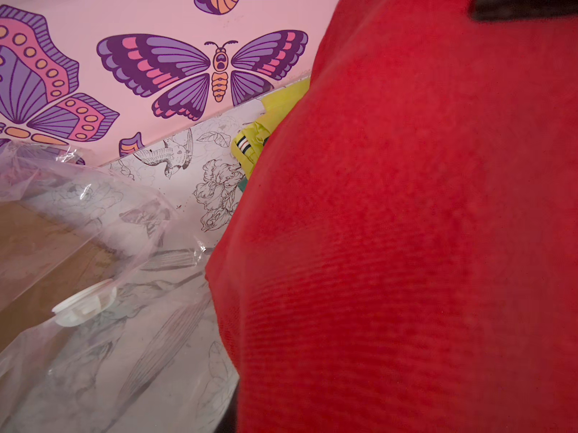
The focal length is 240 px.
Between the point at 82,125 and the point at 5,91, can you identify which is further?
the point at 82,125

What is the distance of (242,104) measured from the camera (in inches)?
19.32

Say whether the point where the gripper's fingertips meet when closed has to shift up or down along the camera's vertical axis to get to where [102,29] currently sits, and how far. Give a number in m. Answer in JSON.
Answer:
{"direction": "up", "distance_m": 0.294}

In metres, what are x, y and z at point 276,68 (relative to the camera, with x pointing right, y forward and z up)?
(-0.026, 0.506, 0.293)

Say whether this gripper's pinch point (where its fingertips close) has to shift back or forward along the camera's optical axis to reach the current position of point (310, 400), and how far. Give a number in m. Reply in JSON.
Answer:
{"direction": "back", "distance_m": 0.048}

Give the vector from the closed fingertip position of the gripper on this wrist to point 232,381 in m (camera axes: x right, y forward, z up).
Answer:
(-0.061, 0.170, -0.118)

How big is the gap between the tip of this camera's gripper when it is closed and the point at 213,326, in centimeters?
22.8

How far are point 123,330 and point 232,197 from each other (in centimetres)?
21.2

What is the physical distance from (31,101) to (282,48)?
41.6 cm

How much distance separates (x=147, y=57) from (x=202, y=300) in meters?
0.36

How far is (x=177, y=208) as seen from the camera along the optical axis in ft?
1.24

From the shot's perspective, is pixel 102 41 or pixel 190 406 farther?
pixel 102 41

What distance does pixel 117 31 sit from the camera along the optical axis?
34.0 cm

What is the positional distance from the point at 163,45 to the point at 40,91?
18.1cm

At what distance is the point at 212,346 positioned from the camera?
11.09 inches

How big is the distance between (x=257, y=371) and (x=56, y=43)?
0.47 meters

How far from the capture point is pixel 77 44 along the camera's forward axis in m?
0.33

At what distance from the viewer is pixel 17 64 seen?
0.31m

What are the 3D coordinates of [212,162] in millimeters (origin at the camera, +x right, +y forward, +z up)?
(-134, 419, 88)

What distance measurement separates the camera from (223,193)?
38.8cm

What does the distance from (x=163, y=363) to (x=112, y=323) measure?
8.4 cm

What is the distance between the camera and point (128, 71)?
37.8cm

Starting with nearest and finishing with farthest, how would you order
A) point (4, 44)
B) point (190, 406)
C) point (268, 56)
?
1. point (190, 406)
2. point (4, 44)
3. point (268, 56)

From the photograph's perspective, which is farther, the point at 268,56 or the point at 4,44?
the point at 268,56

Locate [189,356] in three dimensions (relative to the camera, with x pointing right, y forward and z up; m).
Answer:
(-0.114, 0.278, -0.149)

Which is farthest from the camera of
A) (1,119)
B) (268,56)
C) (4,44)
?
(268,56)

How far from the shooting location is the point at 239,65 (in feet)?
1.52
